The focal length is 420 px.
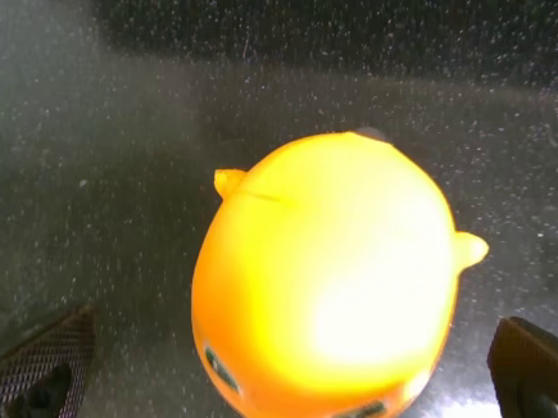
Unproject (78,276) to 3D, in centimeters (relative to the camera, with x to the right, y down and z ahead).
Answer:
(-10.9, 3.7, 22.3)

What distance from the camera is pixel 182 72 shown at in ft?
0.806

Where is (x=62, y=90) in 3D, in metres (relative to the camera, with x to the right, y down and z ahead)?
(-0.134, -0.073, 0.253)

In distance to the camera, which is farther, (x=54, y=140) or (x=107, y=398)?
(x=54, y=140)

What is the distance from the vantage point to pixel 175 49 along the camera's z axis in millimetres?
250

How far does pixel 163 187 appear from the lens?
0.753ft

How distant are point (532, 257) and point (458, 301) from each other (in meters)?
0.042

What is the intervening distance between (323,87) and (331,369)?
0.187m

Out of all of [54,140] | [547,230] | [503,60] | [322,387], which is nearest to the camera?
[322,387]

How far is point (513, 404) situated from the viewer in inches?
3.49

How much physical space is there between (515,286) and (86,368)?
18.5 centimetres

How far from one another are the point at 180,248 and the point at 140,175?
0.162 feet

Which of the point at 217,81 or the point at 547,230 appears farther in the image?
the point at 217,81

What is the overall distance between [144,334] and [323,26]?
7.76 inches

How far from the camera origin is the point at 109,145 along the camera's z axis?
0.240m

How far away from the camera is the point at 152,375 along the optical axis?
20.6 cm

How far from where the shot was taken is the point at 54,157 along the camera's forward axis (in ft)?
0.796

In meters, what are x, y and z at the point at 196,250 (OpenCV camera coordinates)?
(-0.043, 0.022, 0.219)

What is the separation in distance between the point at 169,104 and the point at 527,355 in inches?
8.44

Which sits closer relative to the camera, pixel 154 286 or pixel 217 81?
pixel 154 286

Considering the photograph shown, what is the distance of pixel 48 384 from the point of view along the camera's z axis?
0.082m

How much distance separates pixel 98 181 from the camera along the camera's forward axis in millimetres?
235

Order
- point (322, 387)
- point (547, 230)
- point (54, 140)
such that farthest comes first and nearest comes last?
point (54, 140), point (547, 230), point (322, 387)
